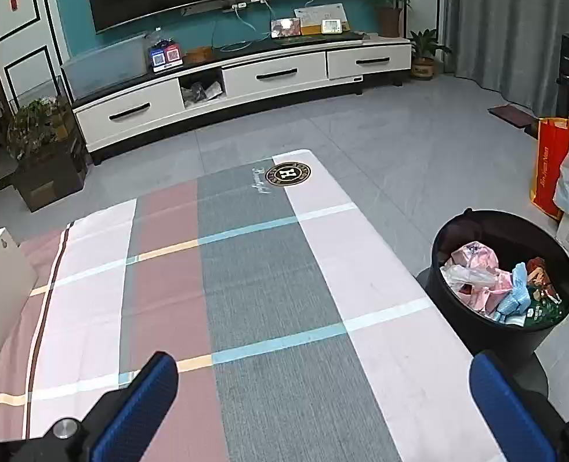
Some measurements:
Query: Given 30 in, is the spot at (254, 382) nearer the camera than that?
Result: Yes
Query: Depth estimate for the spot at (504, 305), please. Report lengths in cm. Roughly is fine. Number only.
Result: 42
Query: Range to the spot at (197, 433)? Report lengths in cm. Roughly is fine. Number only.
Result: 31
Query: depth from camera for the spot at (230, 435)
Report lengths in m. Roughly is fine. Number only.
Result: 0.31
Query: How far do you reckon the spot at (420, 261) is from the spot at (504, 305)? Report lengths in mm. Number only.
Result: 594
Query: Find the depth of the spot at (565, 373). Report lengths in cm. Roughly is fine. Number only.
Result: 63
